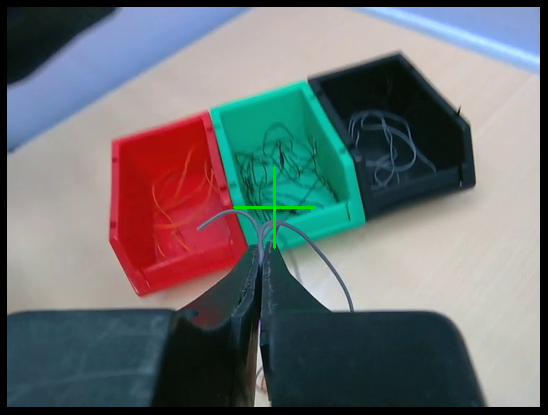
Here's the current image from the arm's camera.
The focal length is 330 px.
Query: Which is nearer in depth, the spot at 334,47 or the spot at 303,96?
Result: The spot at 303,96 is closer to the camera.
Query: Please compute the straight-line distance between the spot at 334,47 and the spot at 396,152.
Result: 10.4 inches or so.
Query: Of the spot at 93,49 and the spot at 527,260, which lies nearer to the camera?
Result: The spot at 527,260 is nearer.
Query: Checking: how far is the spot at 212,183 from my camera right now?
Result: That's 16.4 inches.
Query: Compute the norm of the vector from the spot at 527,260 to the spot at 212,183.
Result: ~13.7 inches
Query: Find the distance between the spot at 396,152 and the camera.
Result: 15.5 inches, roughly.
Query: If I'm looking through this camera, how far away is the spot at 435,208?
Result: About 14.2 inches.
